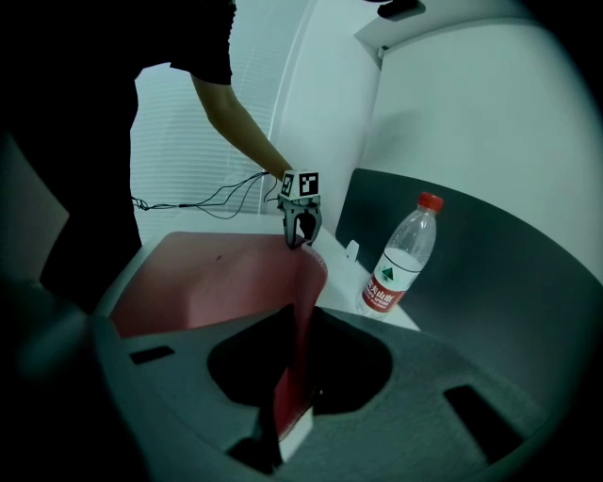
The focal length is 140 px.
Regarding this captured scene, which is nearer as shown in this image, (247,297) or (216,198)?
(247,297)

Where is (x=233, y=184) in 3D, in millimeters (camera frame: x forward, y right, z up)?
(554, -296, 223)

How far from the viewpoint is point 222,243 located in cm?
34.1

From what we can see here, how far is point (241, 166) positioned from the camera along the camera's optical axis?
0.534 meters

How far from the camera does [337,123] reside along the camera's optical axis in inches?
20.88

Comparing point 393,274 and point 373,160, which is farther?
point 373,160

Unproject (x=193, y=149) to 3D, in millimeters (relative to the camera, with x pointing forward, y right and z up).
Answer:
(437, -439, 352)

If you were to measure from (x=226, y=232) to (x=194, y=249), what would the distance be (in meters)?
0.126

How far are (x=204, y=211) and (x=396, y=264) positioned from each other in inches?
25.82

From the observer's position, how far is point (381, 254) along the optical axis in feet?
0.992

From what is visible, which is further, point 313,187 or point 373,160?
point 373,160

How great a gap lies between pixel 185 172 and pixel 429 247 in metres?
0.779

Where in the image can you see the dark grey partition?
[499, 274]

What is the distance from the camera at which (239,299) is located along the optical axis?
0.212 metres

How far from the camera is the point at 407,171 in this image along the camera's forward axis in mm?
392

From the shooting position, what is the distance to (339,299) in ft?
0.848

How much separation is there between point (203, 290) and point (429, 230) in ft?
1.165

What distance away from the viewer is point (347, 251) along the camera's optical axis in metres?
0.409
